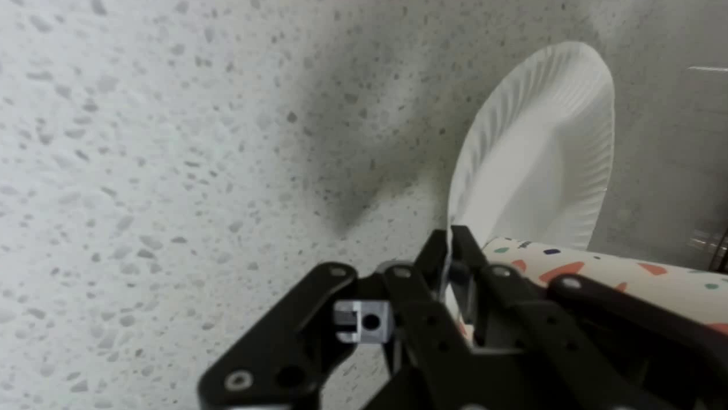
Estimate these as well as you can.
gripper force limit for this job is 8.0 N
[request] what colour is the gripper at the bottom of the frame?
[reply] The gripper is mostly black.
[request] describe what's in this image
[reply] A black gripper is pinching the edge of a white, ripple-rimmed plate over a speckled light countertop, with a cream patterned object with orange and green shapes beside it.
[request] Let me check the distance from the surface at [710, 259] to the plate at [530, 153]. Use a full sentence.
[reply] The surface at [710, 259] and the plate at [530, 153] are 104.3 cm apart.
[request] Which of these is closer to the viewer: the plate at [530, 153] or the surface at [253, 166]? Use a full sentence.
[reply] Out of the plate at [530, 153] and the surface at [253, 166], closest to the camera is the surface at [253, 166].
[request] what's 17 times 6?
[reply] It's 102.
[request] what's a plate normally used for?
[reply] A plate is normally used for serving or holding food.
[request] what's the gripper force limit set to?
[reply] The gripper force limit is set to 8.0 N.
[request] How far from the surface at [37, 67] is the surface at [603, 363]? Use a full sentence.
[reply] As the crow flies, the surface at [603, 363] to the surface at [37, 67] is 12.7 cm.
